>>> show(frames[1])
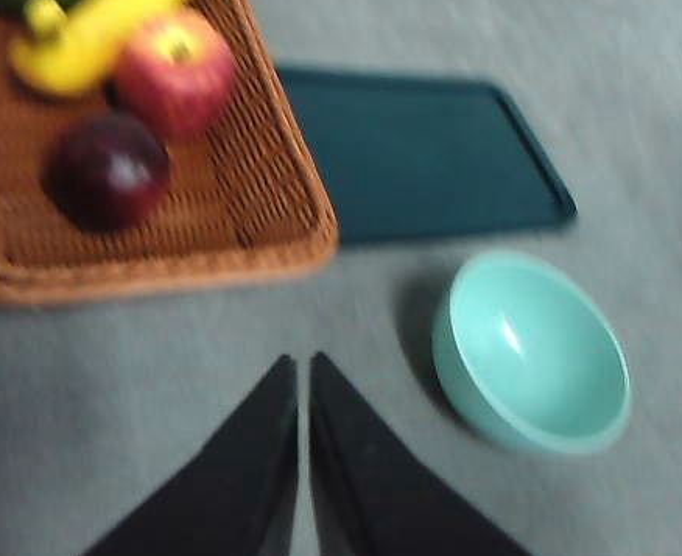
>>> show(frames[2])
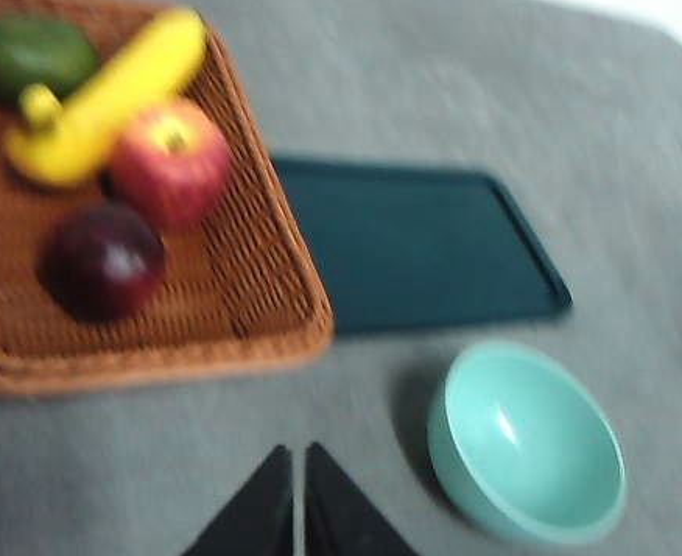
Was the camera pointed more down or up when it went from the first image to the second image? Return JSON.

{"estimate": "up"}

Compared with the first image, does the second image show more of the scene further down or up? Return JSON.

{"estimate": "up"}

